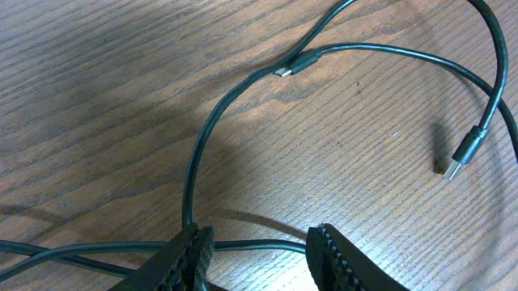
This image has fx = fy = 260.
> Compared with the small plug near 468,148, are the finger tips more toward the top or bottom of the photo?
Bottom.
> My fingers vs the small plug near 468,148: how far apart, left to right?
126 millimetres right.
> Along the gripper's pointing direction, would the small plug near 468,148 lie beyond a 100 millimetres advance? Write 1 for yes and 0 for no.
0
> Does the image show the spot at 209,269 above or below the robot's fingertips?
Below.
